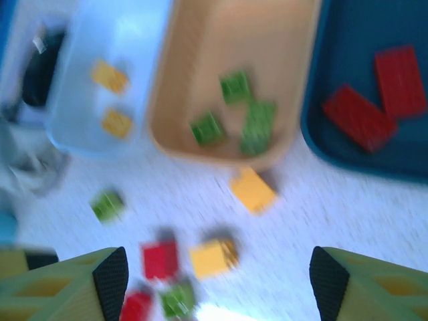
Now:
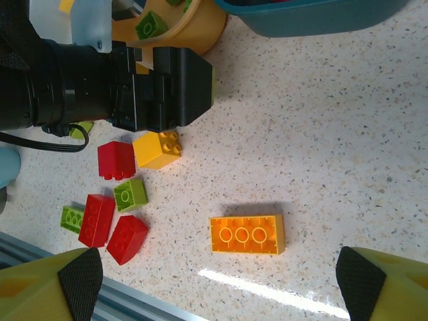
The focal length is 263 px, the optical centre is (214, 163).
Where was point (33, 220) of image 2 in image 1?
hidden
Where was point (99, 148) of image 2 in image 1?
[143, 246]
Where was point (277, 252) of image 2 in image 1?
out of view
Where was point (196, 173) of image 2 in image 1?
[256, 285]
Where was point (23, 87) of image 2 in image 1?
moved
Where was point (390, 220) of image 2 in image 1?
out of view
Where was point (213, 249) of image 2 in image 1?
out of view
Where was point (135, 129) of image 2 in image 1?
moved
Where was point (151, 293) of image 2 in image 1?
out of view
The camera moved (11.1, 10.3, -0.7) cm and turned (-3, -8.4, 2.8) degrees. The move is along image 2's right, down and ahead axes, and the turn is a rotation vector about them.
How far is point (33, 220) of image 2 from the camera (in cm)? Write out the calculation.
In image 1: hidden, so can't triangulate
Depth by eye ≈ 45.5 cm
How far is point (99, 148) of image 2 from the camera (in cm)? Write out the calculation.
In image 1: (143, 246)
Lens distortion: small
Corrected for the turn = (143, 246) rotated by (3, 8.4, -2.8) degrees = (187, 231)
Shift in x = 187 - 99 = 88 px
Pixels from centre = 187 - 214 = -27 px
Depth = (focal length * move right - pixels from centre * move ahead) / shift = (263 * 11.1 - (-27) * (-0.7)) / 88 = (2919.3 - 18.9) / 88 = 2900.4 / 88 = 33.0 cm
